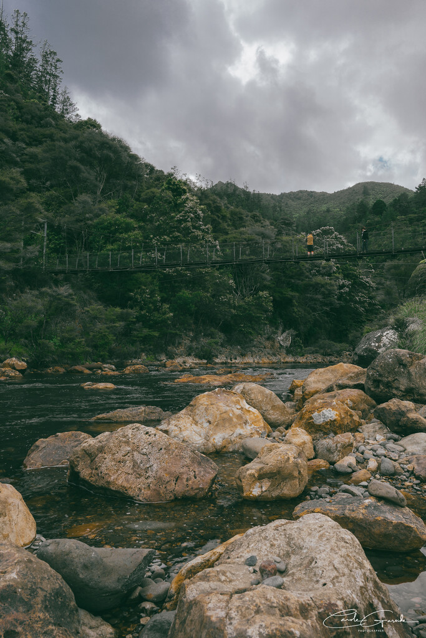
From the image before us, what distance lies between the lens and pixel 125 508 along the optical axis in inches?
165

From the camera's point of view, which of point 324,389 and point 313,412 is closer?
point 313,412

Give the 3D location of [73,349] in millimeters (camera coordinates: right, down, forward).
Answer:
(-7829, 1695, 21156)

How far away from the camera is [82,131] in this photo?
4241 cm

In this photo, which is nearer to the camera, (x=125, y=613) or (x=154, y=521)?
(x=125, y=613)

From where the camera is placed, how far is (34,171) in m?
38.1

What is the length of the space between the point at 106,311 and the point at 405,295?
2400 centimetres

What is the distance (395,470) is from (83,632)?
13.9ft

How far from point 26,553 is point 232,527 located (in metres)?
2.07

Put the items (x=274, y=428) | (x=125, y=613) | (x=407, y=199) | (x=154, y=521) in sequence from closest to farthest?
(x=125, y=613) < (x=154, y=521) < (x=274, y=428) < (x=407, y=199)

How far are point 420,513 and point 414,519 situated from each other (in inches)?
27.8

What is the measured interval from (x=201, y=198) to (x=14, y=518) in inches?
1761

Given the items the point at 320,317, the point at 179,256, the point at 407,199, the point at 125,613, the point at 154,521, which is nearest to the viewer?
the point at 125,613

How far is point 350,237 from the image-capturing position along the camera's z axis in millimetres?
31062

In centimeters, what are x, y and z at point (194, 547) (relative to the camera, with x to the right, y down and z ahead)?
(-16, 203, 335)

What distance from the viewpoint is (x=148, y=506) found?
13.9 ft

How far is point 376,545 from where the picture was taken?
337cm

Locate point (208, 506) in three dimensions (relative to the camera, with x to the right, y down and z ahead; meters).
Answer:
(-0.05, 2.11, 4.25)

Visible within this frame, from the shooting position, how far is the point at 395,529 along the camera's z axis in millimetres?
3340

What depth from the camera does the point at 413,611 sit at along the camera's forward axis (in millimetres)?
2533

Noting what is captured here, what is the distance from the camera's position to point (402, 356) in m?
7.66

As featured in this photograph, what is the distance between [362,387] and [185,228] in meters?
24.7

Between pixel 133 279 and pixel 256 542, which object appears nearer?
pixel 256 542
